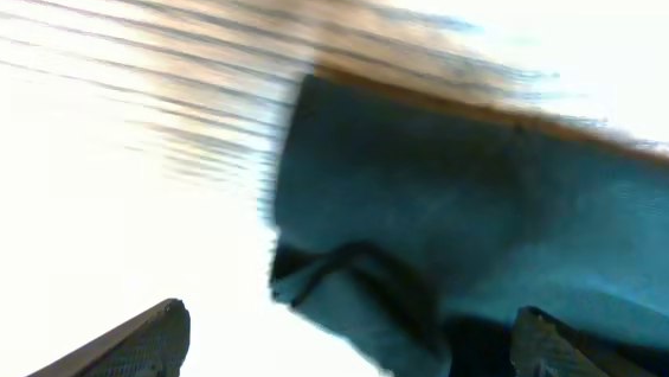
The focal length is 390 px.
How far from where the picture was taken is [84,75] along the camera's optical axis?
0.439 ft

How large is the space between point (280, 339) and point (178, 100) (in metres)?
0.141

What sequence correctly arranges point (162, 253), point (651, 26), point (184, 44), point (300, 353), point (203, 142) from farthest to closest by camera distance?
point (300, 353) → point (162, 253) → point (203, 142) → point (184, 44) → point (651, 26)

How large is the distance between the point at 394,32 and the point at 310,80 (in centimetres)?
2.9

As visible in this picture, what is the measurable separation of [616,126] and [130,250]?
20.4 cm

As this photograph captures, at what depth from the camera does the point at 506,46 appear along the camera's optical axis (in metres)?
0.105

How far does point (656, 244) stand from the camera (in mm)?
124

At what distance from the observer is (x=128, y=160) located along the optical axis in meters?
0.154

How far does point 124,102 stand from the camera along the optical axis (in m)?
0.138

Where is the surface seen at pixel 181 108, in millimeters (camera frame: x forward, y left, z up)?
(135, 53, 28)

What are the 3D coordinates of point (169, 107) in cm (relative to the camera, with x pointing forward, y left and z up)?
(13.6, 5.7, 2.8)

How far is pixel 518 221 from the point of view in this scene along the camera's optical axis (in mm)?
130

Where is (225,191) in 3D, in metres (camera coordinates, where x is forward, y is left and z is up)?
(0.155, 0.043, -0.001)

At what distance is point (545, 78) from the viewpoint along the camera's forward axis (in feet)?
0.354

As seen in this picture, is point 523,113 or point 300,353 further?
point 300,353

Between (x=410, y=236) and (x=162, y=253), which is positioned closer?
(x=410, y=236)

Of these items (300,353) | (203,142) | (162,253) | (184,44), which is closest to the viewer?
(184,44)

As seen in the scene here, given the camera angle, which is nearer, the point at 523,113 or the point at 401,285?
the point at 523,113

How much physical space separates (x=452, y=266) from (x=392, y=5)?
96mm

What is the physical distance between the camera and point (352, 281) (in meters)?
0.154

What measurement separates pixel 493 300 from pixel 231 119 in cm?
12.3

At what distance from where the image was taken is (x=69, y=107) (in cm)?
14.3
